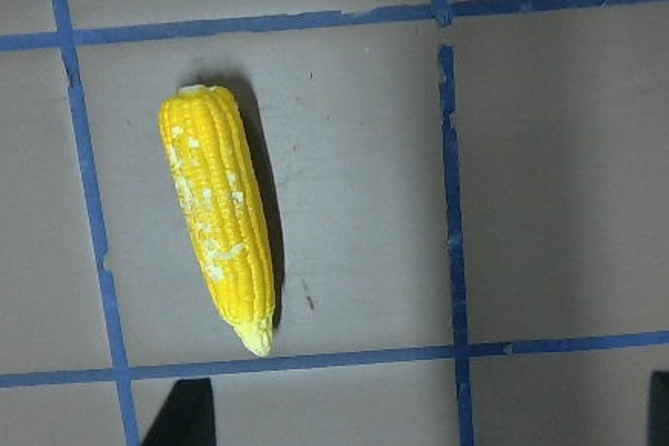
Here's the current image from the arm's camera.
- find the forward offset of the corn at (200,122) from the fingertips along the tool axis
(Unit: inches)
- 10.3 inches
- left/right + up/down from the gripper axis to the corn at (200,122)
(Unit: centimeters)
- Left 11.4 centimeters, up 3.6 centimeters
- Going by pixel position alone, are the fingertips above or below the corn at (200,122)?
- Below
